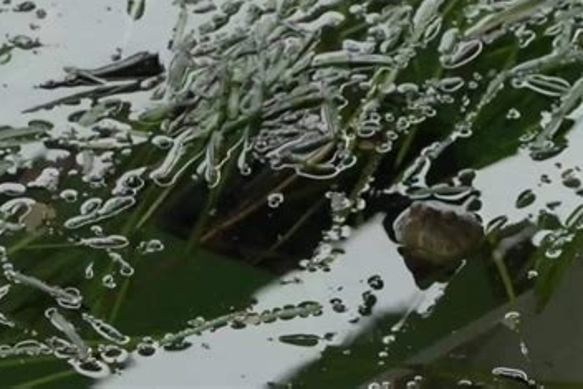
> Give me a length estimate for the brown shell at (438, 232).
~3.2 cm
